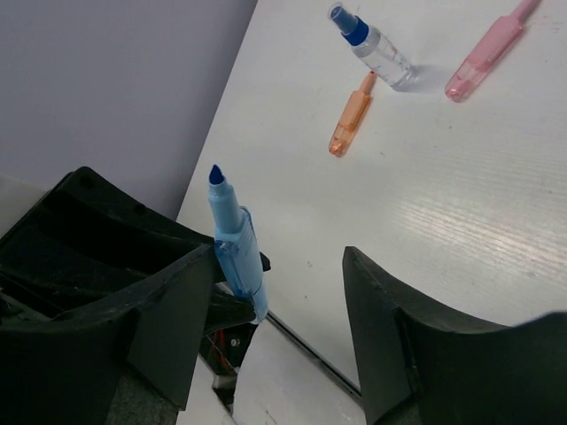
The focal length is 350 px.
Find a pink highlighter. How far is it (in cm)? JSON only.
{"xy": [507, 30], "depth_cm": 31.8}
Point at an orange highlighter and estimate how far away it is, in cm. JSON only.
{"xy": [359, 102], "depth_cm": 42.6}
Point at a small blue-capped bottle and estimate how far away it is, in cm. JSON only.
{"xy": [370, 46], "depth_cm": 34.0}
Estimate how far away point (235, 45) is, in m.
0.747
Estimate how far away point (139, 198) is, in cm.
71.3
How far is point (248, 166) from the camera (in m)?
0.585
